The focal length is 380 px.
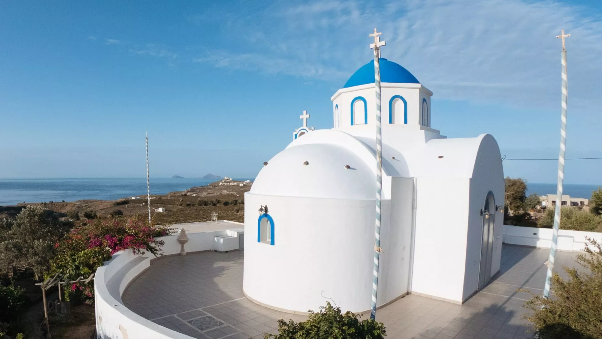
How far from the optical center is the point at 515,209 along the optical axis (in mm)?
25809

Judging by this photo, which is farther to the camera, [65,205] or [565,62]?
[65,205]

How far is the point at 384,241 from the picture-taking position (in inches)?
364

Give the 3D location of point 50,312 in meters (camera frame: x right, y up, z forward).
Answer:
(-5.88, -3.33, 8.72)

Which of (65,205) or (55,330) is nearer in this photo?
(55,330)

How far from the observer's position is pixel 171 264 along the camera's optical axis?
1302 centimetres

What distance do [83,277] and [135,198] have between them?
142 feet

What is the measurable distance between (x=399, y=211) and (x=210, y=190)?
5932 cm

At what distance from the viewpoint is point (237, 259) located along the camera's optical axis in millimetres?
13940

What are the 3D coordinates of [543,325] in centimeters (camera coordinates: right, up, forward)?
(307, -198, 498)

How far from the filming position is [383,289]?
9.26 m

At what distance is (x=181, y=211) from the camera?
32.1m

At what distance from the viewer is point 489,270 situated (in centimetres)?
1189

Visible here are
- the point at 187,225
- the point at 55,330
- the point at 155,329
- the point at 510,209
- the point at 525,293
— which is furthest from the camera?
the point at 510,209

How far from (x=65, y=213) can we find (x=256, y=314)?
95.6 ft

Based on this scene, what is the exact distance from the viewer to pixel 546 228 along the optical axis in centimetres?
1810

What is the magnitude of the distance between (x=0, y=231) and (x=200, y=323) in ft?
24.8

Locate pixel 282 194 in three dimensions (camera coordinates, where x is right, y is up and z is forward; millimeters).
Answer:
(-457, -587, 9015)

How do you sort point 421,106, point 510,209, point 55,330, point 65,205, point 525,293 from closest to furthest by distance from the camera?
point 55,330 < point 525,293 < point 421,106 < point 510,209 < point 65,205

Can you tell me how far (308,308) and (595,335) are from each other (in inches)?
209

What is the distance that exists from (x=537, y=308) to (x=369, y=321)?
3696mm

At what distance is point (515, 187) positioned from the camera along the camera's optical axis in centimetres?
2609

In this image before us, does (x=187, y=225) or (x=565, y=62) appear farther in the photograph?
(x=187, y=225)
